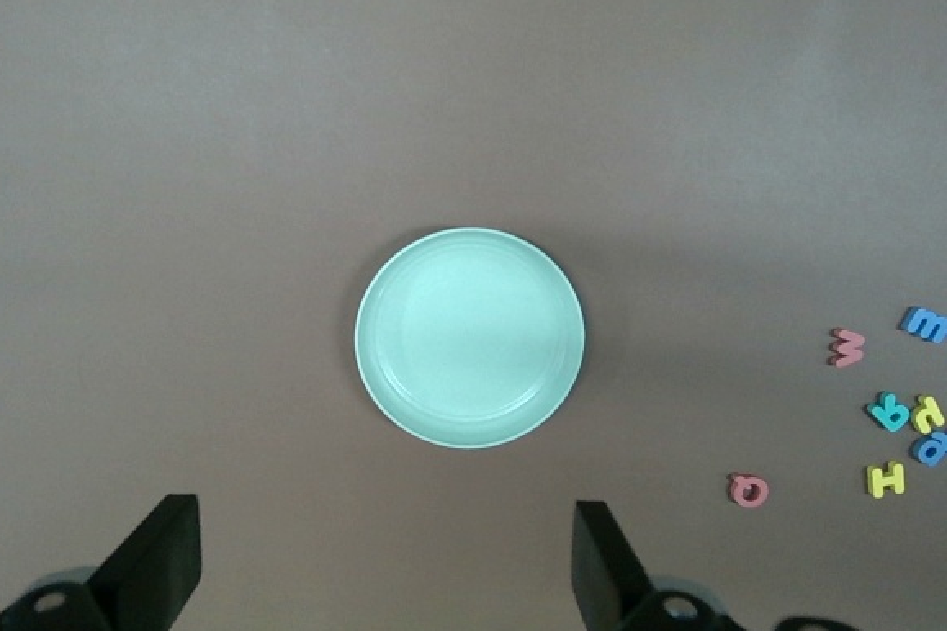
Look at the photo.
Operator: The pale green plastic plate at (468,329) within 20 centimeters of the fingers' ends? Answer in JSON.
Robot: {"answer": false}
